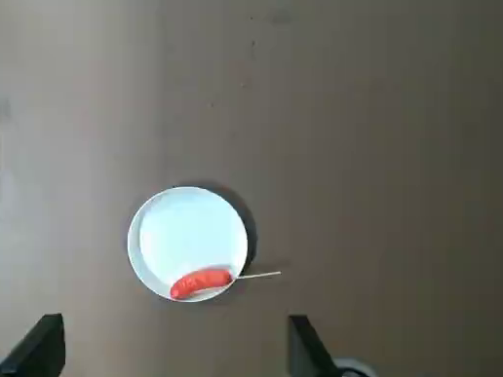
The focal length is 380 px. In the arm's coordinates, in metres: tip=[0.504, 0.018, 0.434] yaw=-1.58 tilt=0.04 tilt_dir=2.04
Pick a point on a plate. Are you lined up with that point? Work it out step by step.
Plate: pixel (185, 231)
Going straight down, the gripper lands at: (205, 184)
Offset right in the image ≈ -0.030 m
Offset up in the image ≈ -0.073 m
Image right, in the arm's axes = (cos(yaw), sin(yaw)) = (cos(-1.58), sin(-1.58)) = (-0.009, -1.000)
Image up, in the arm's axes = (-sin(yaw), cos(yaw)) = (1.000, -0.009)
Move = offset right × image right + offset up × image up = -0.030 × (-0.009, -1.000) + (-0.073) × (1.000, -0.009) = (-0.073, 0.031) m
Target = tip + move = (0.504, 0.018) + (-0.073, 0.031) = (0.431, 0.049) m
Distance to move = √((-0.073)² + 0.031²) = 0.079 m
Lined up (within 0.02 m)? 0.079 ≥ 0.02, so no
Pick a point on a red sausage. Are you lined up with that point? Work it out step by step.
Red sausage: pixel (201, 280)
Going straight down, the gripper lands at: (205, 184)
Offset right in the image ≈ -0.006 m
Offset up in the image ≈ -0.144 m
Image right, in the arm's axes = (cos(yaw), sin(yaw)) = (cos(-1.58), sin(-1.58)) = (-0.009, -1.000)
Image up, in the arm's axes = (-sin(yaw), cos(yaw)) = (1.000, -0.009)
Move = offset right × image right + offset up × image up = -0.006 × (-0.009, -1.000) + (-0.144) × (1.000, -0.009) = (-0.144, 0.007) m
Target = tip + move = (0.504, 0.018) + (-0.144, 0.007) = (0.360, 0.025) m
Distance to move = √((-0.144)² + 0.007²) = 0.144 m
Lined up (within 0.02 m)? 0.144 ≥ 0.02, so no
